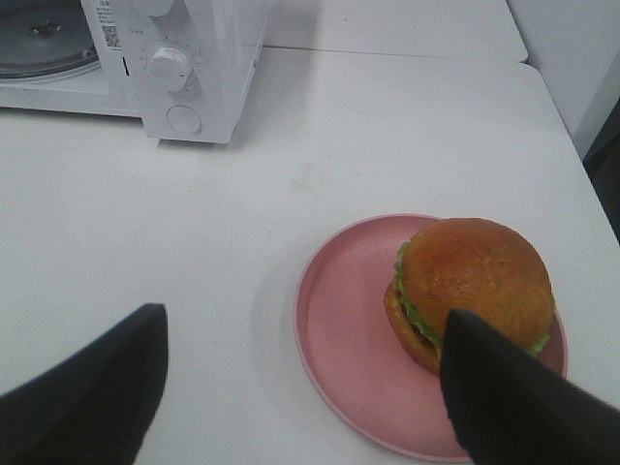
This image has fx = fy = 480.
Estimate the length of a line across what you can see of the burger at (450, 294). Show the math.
Actual size ≈ 11.7 cm
Edge pixels: (385, 304), (550, 281)
Size in pixels = √((550 - 385)² + (304 - 281)²) = 167 px
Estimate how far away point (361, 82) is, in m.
0.635
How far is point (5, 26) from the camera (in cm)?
60.9
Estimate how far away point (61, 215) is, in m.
0.469
